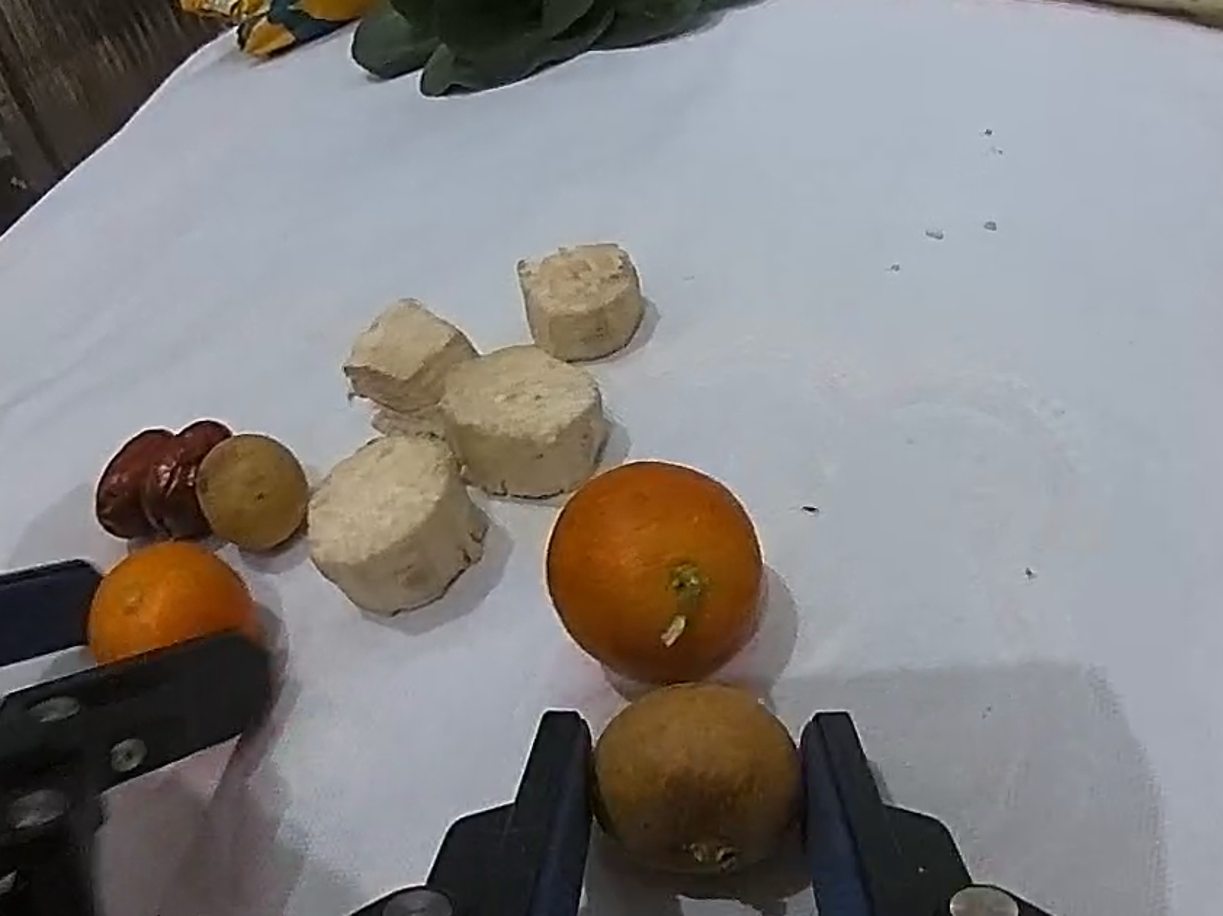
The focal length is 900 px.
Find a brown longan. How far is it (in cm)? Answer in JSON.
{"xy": [697, 778], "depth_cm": 10.7}
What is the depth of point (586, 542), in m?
0.130
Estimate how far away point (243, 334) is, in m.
0.237
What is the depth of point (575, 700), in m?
0.144
